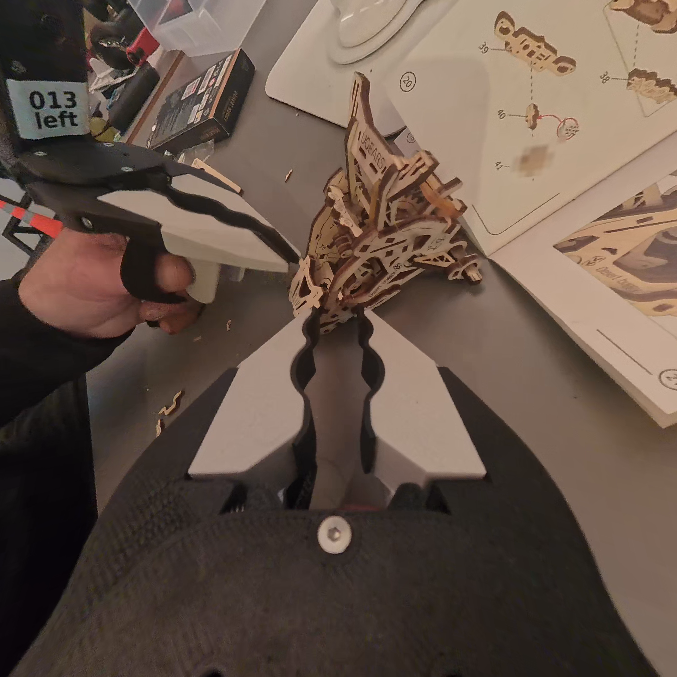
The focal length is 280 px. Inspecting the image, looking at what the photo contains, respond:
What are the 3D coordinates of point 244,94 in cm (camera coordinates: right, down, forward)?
(-10.7, -27.6, 32.2)

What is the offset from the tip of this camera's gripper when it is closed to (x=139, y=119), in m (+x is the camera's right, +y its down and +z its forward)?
(-0.374, -0.396, 0.380)

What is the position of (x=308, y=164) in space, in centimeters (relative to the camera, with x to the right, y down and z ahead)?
(-2.4, -14.1, 23.0)

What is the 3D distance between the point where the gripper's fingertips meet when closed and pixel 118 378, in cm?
29.2

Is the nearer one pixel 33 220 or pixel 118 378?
pixel 118 378

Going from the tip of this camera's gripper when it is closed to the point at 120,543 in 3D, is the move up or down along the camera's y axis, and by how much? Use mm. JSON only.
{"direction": "down", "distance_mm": 52}

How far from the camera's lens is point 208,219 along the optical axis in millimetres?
155

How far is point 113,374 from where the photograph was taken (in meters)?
0.317

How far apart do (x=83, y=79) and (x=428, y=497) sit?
0.264 m

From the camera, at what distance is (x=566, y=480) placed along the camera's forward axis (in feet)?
0.333

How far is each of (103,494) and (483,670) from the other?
0.339 meters

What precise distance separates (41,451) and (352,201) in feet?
1.383

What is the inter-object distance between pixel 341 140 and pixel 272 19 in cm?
27.4

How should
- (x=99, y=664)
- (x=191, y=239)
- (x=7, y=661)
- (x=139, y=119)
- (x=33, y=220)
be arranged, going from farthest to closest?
(x=33, y=220)
(x=139, y=119)
(x=7, y=661)
(x=191, y=239)
(x=99, y=664)

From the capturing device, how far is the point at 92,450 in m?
0.296

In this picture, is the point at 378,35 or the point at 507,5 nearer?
the point at 507,5

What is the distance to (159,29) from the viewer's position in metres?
0.411

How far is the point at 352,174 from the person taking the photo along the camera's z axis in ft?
0.391

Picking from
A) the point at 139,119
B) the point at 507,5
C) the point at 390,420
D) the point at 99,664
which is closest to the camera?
the point at 99,664

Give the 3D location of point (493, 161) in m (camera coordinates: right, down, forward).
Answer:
(0.065, -0.074, 0.119)

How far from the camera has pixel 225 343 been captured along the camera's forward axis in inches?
8.90

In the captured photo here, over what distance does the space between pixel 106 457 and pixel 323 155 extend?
34.1 centimetres

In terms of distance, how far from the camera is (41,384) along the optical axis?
243 millimetres

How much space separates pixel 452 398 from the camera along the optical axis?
0.082 m

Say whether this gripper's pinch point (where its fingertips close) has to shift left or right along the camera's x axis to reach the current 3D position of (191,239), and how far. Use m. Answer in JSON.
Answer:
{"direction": "left", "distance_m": 0.076}

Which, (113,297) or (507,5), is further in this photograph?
(113,297)

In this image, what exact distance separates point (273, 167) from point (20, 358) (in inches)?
10.06
